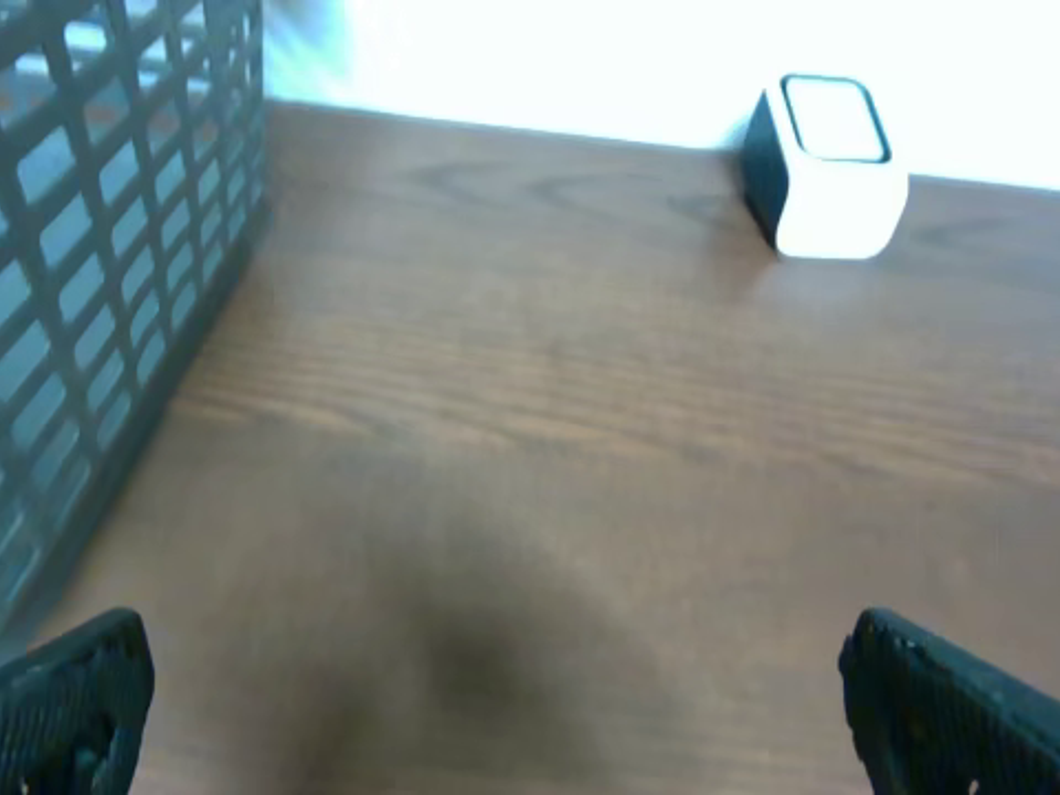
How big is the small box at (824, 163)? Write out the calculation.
Physical span: about 13.0 cm
Endpoints: (824, 78), (824, 257)
Span in the image = 257 - 78 = 179 px
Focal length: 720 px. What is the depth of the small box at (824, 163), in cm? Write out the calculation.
Distance from the camera = focal length * physical span / span in the image = 720 * 13.0 / 179 = 52.3 cm
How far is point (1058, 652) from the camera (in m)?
0.318
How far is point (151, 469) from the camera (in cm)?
33.6
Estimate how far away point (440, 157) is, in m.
0.562
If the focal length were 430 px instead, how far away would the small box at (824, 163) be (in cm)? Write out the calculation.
Distance from the camera = focal length * physical span / span in the image = 430 * 13.0 / 179 = 31.2 cm
